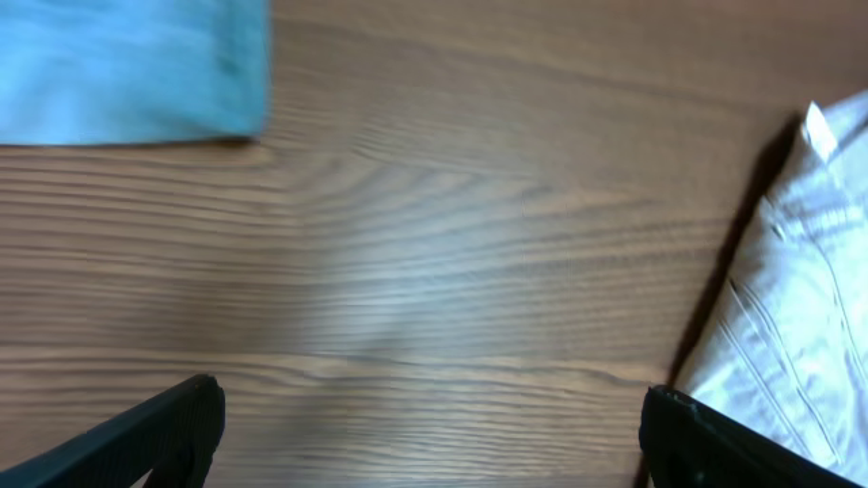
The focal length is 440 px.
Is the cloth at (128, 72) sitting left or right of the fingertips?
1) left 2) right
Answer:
1
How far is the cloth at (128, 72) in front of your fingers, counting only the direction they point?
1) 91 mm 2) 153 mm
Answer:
2
